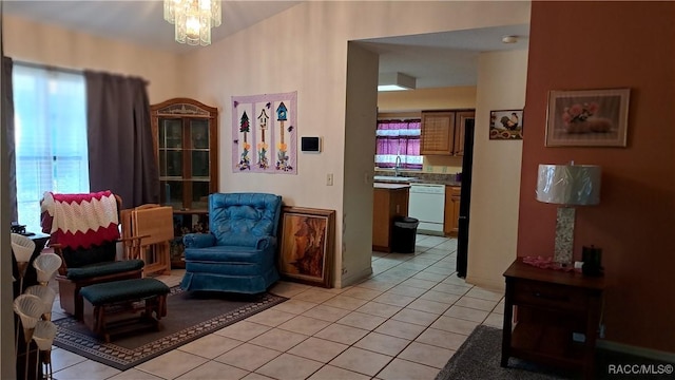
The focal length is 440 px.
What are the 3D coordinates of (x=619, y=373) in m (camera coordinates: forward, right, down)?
(2.79, 1.77, 1.15)

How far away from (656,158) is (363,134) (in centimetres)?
257

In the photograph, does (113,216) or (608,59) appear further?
(113,216)

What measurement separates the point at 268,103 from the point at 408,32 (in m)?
1.66

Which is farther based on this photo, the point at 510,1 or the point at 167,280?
the point at 167,280

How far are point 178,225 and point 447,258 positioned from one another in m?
3.42

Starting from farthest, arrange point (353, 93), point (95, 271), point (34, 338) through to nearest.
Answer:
point (353, 93)
point (95, 271)
point (34, 338)

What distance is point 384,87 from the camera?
6.56 metres

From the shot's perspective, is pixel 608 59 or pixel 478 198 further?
pixel 478 198

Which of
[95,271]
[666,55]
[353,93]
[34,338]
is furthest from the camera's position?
[353,93]

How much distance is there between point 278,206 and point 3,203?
370 cm

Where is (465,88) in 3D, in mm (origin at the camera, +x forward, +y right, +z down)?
(7328, 2111, -1677)

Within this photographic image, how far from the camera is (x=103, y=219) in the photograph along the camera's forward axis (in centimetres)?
391

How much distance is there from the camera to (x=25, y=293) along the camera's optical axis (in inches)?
76.0

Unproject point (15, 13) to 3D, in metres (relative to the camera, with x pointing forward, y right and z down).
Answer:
(3.63, -2.63, -1.44)

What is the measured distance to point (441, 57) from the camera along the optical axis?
192 inches

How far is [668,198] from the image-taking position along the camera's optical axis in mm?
2910

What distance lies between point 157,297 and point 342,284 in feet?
5.97

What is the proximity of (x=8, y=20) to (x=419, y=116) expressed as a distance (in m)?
6.07

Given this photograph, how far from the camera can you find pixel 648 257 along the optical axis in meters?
2.99

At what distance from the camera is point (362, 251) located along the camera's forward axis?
15.9 ft

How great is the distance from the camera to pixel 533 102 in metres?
3.24

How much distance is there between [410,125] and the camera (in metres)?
8.17
